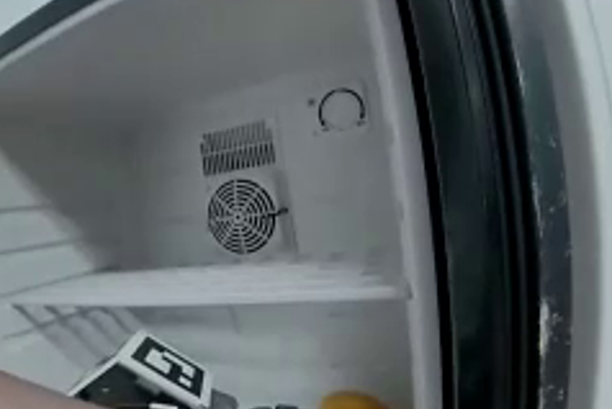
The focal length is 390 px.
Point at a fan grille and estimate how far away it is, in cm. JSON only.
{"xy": [243, 212], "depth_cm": 40.0}
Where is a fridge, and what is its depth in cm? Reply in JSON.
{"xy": [397, 129], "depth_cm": 15.8}
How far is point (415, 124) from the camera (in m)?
0.153
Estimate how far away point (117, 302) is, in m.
0.260
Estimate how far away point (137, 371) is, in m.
0.211
